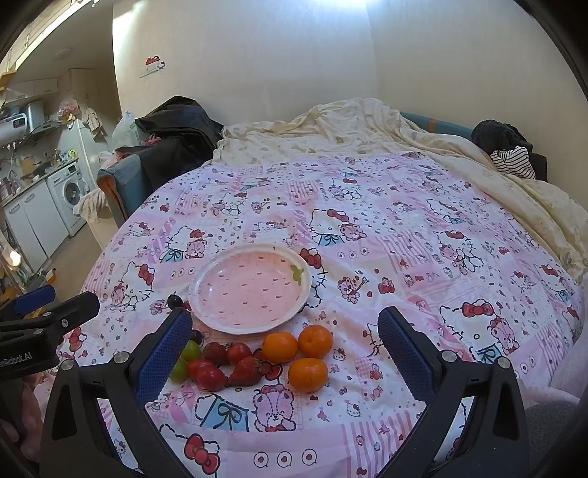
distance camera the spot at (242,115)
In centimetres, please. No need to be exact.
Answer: About 146 centimetres.
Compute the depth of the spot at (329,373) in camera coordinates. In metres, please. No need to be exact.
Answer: About 0.23 metres.
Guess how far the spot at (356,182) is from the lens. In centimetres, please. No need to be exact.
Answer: About 64 centimetres.
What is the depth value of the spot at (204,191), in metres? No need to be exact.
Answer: About 0.68 metres.
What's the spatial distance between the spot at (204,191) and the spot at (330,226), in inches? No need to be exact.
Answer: About 17 inches.
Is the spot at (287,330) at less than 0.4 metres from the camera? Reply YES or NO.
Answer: YES.
